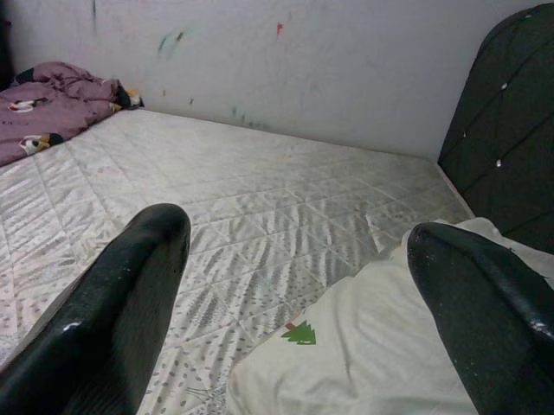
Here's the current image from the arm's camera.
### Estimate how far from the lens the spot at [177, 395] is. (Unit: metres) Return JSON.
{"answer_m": 0.465}

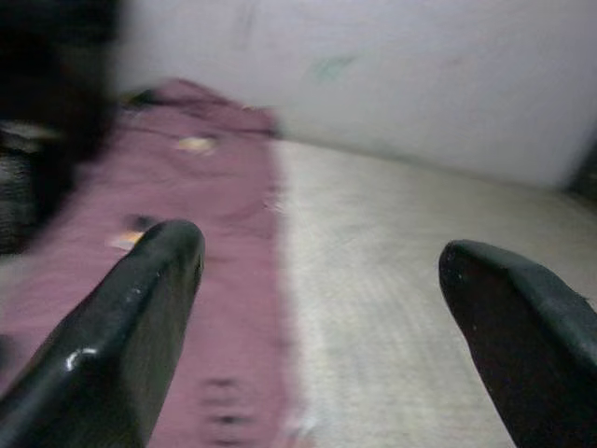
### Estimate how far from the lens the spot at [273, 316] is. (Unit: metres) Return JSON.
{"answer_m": 0.579}

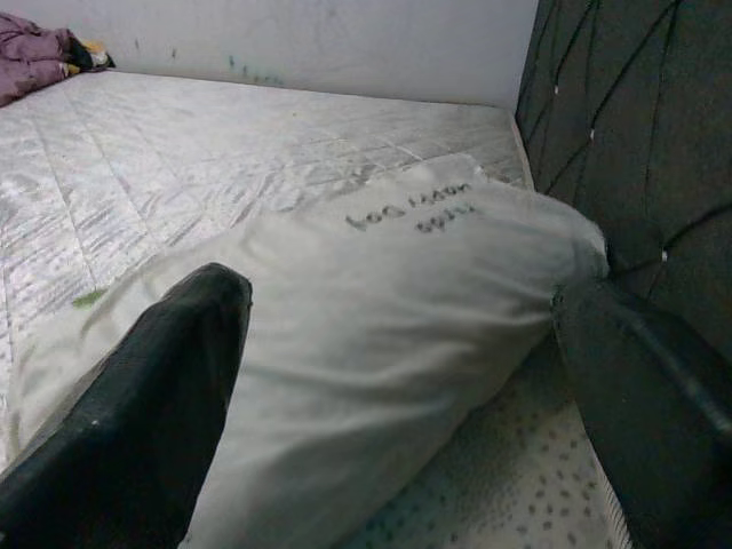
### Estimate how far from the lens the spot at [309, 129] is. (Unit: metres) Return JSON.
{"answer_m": 1.108}

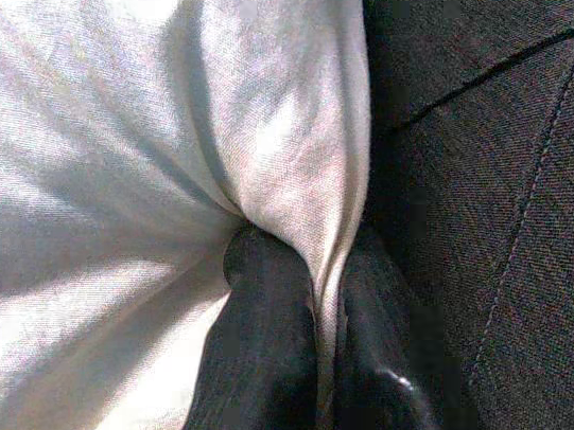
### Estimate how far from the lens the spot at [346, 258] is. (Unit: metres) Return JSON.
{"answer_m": 0.072}

